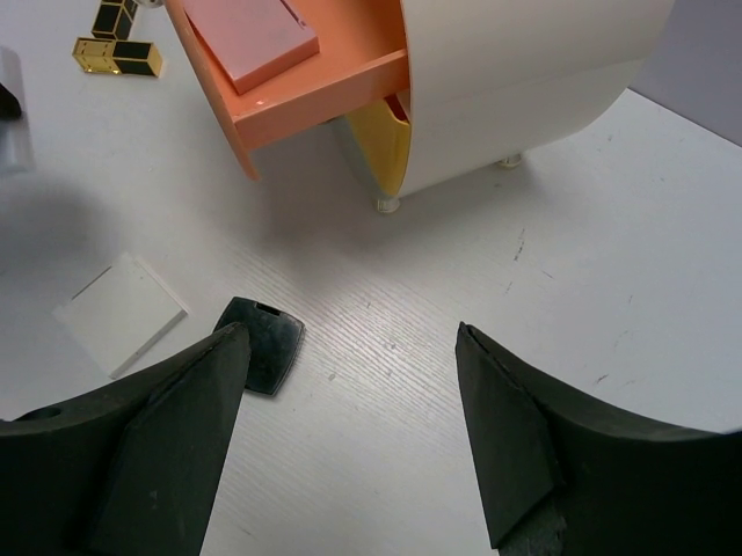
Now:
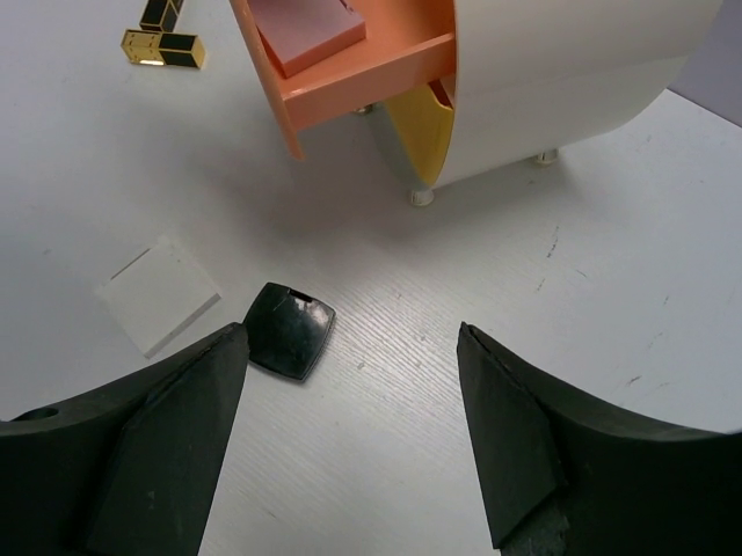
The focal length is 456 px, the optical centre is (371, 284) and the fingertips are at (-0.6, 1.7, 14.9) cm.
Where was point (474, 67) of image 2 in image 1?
[428, 82]
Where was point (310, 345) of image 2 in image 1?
[279, 359]
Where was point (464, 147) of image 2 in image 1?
[425, 157]
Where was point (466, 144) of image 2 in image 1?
[427, 154]
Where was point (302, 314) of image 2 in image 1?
[270, 328]
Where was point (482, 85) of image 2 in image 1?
[438, 97]
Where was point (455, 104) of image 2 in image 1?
[411, 118]
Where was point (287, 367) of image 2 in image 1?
[257, 382]
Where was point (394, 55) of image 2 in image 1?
[349, 71]
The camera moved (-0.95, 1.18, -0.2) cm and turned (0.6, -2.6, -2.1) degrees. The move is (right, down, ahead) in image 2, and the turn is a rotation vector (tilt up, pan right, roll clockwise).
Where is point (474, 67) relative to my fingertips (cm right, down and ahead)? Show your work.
Match in image 1: (428, 82)
Lens distortion: small
Corrected for the turn = (428, 82) rotated by (-0.6, 2.6, 2.1) degrees = (456, 89)
Parallax in y = 89 - 67 = 22 px
Pixels from centre = 89 - 284 = -195 px
Depth = (focal length * move down - pixels from centre * move ahead) / parallax = (456 * 1.18 - (-195) * (-0.2)) / 22 = (538.08 - 39) / 22 = 499.08 / 22 = 22.7 cm
Right of the camera = (x - centre x) * depth / focal length = (474 - 371) * 22.7 / 456 = 5.1 cm
Down from the camera = (y - centre y) * depth / focal length = (67 - 284) * 22.7 / 456 = -10.8 cm
Offset = (right, down, depth) - fingertips = (5.1, -10.8, 22.7) - (-0.6, 1.7, 14.9) = (5.7, -12.5, 7.8) cm
Between the fingers? no
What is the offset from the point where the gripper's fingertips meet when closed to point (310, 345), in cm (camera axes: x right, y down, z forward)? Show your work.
Match in image 1: (279, 359)
Lens distortion: small
Corrected for the turn = (279, 359) rotated by (-0.6, 2.6, 2.1) degrees = (297, 360)
Parallax in y = 360 - 345 = 15 px
Pixels from centre = 360 - 284 = 76 px
Depth = (focal length * move down - pixels from centre * move ahead) / parallax = (456 * 1.18 - 76 * (-0.2)) / 15 = (538.08 - (-15.2)) / 15 = 553.28 / 15 = 36.9 cm
Right of the camera = (x - centre x) * depth / focal length = (310 - 371) * 36.9 / 456 = -4.9 cm
Down from the camera = (y - centre y) * depth / focal length = (345 - 284) * 36.9 / 456 = 4.9 cm
Offset = (right, down, depth) - fingertips = (-4.9, 4.9, 36.9) - (-0.6, 1.7, 14.9) = (-4.3, 3.2, 22.0) cm
Between the fingers? no
